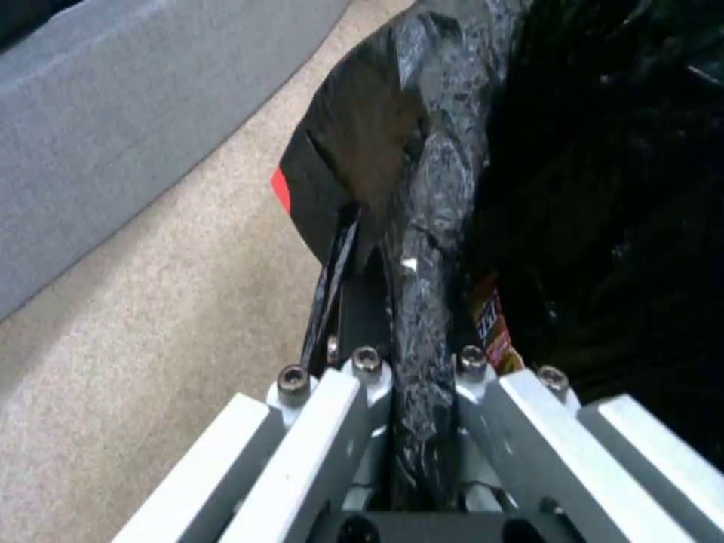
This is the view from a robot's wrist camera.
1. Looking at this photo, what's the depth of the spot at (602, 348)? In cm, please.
23.9
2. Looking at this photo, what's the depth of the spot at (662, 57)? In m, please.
0.170
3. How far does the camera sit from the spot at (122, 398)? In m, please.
0.388
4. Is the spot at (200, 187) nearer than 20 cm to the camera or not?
No
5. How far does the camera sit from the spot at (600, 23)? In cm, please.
16.1
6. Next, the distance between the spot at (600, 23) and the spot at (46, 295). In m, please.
0.554
